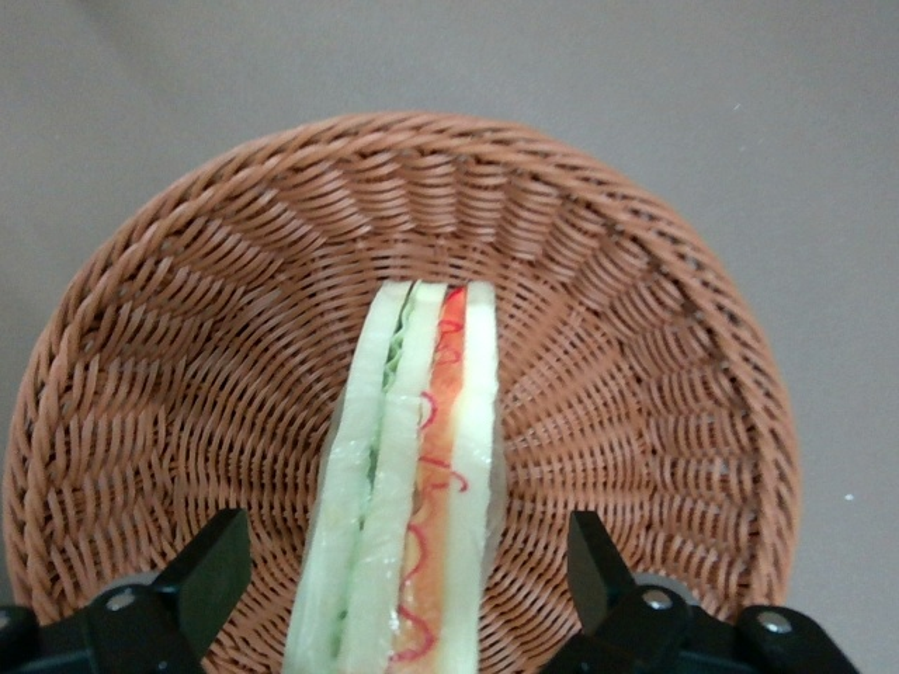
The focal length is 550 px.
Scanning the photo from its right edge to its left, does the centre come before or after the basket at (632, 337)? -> after
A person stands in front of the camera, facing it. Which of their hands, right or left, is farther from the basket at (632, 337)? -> right
